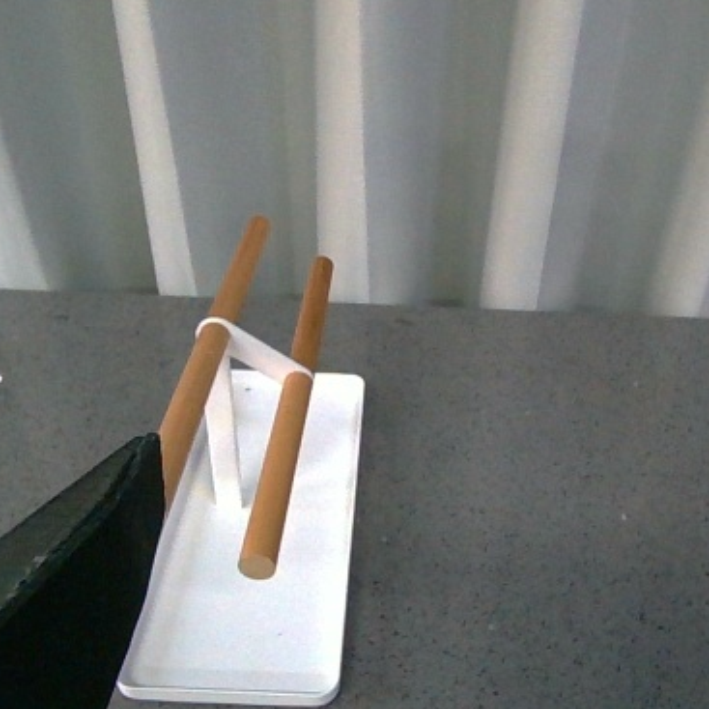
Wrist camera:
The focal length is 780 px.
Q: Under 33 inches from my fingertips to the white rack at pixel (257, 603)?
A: yes
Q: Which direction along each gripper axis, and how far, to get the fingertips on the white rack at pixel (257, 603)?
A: left 3.4 inches, down 10.8 inches, forward 7.9 inches
